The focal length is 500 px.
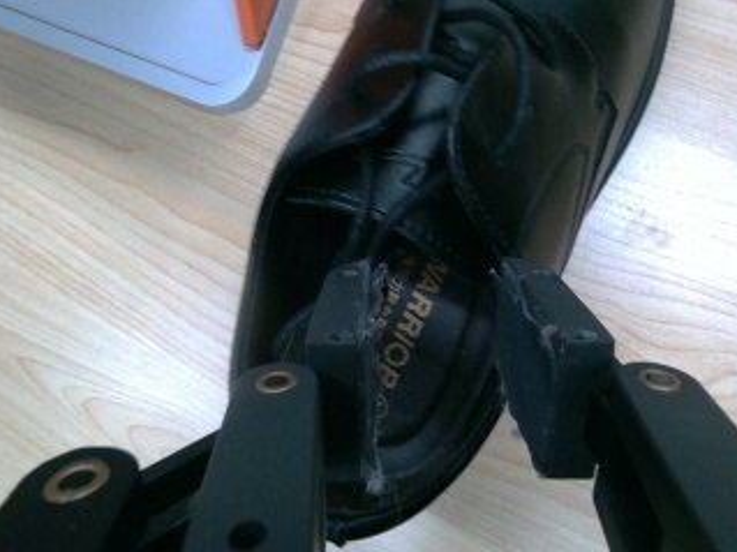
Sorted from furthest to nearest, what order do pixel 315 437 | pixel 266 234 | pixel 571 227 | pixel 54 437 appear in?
pixel 54 437
pixel 571 227
pixel 266 234
pixel 315 437

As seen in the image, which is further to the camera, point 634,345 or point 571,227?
point 634,345

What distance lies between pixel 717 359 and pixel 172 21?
0.896ft

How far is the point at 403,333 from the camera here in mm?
130

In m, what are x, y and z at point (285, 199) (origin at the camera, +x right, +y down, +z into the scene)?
(-0.020, -0.019, 0.124)

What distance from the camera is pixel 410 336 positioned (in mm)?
130

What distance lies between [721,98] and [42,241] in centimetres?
32.0

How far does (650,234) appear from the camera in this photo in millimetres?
189

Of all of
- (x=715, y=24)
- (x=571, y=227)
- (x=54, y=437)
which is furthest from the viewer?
(x=54, y=437)

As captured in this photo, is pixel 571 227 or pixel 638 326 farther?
pixel 638 326

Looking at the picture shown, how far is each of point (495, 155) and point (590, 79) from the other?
48 millimetres

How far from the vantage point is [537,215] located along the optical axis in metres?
0.129

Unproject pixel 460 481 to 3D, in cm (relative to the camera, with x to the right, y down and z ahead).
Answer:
(4.0, 8.8, 21.3)

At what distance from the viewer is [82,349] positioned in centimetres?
26.7

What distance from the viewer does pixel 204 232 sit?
244 millimetres

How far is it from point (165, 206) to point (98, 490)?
213 mm

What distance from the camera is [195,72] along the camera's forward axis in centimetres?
23.2

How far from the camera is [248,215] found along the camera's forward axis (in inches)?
9.35

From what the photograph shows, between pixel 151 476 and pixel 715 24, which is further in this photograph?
pixel 715 24

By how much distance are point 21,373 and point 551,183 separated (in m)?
0.287

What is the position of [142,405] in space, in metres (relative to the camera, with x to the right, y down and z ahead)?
(-0.113, 0.065, 0.257)

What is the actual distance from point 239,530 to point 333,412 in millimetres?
29

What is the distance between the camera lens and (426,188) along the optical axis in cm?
11.7
